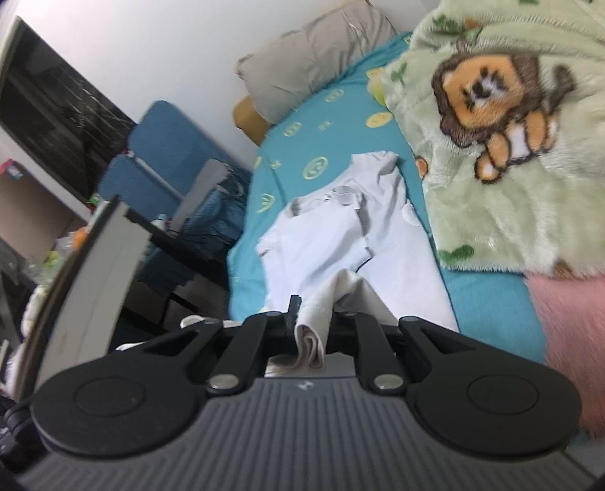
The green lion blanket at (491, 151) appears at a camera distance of 25.6 cm.
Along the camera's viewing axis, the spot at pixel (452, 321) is 26.8 cm out.
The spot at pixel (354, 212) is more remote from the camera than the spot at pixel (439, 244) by 13.4 cm.
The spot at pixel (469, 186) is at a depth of 28.0 cm.
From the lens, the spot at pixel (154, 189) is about 144.9 cm away.
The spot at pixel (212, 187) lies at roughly 116.2 cm from the camera.
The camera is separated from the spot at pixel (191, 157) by 136.8 cm.
